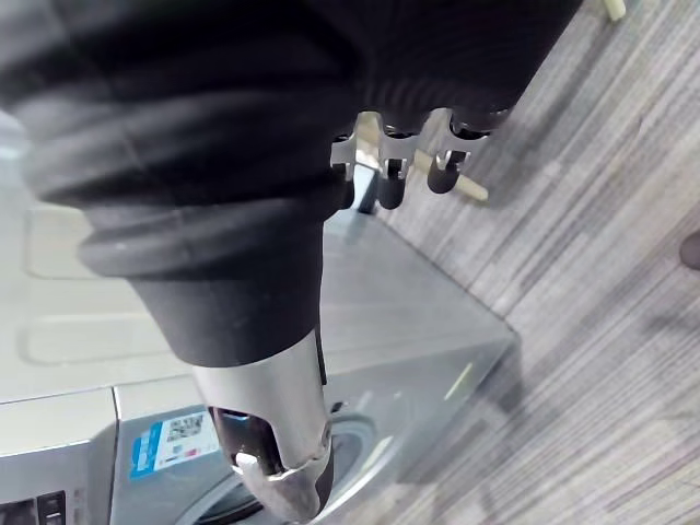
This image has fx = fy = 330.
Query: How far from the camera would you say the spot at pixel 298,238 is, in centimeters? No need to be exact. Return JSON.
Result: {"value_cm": 6}
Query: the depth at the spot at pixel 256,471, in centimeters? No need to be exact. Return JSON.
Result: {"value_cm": 7}
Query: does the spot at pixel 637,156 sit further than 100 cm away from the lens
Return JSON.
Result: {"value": false}
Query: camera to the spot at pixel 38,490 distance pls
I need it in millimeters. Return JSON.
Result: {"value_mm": 204}
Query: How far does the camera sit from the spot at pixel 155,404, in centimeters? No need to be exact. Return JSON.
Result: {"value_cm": 24}
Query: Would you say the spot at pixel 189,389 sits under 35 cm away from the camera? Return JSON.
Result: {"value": true}
